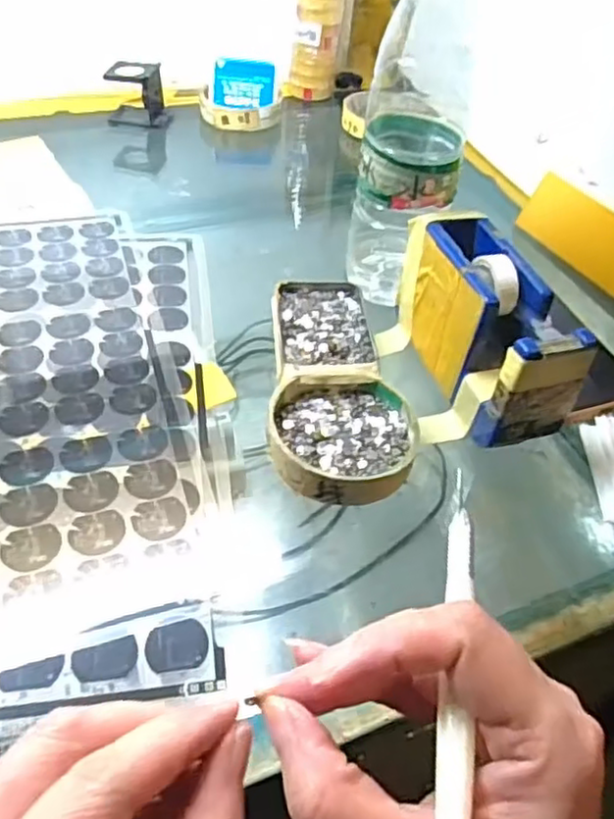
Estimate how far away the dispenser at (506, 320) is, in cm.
38.9
